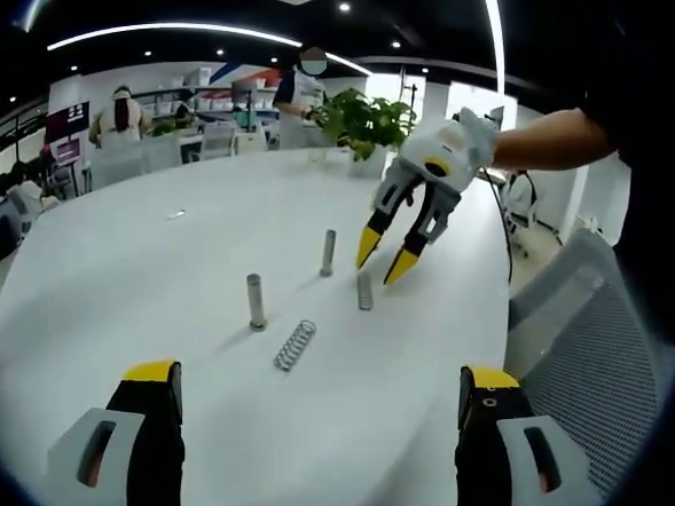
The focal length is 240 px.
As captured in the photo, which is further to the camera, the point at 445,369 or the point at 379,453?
the point at 445,369

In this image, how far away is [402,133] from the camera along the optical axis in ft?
2.553

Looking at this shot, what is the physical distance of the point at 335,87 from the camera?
5156 mm

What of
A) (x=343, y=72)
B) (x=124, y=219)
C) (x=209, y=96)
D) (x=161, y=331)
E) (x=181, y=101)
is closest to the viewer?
(x=161, y=331)

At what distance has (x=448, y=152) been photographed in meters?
0.180

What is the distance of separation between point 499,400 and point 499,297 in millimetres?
288

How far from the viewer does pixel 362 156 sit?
2.596 ft

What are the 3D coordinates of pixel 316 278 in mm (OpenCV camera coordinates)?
(-25, 31, 291)

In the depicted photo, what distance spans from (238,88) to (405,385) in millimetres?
4224

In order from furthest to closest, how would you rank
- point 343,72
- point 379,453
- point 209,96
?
point 343,72, point 209,96, point 379,453

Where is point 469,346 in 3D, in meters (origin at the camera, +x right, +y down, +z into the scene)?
(0.140, 0.098, 0.215)

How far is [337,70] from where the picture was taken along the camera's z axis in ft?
15.721

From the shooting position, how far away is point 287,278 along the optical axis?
28.4 cm

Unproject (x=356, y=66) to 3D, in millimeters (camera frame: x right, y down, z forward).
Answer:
(520, -4483, 4566)

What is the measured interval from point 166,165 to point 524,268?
3.315m

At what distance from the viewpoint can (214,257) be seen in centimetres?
30.2

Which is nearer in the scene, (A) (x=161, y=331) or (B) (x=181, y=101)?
(A) (x=161, y=331)

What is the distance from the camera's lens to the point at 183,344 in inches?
6.97

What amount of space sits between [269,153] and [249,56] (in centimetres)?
478.1

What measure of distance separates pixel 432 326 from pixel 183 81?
5.569 m

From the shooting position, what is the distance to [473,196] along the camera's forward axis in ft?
2.946

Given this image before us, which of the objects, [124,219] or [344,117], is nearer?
[124,219]

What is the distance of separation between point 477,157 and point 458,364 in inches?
7.65
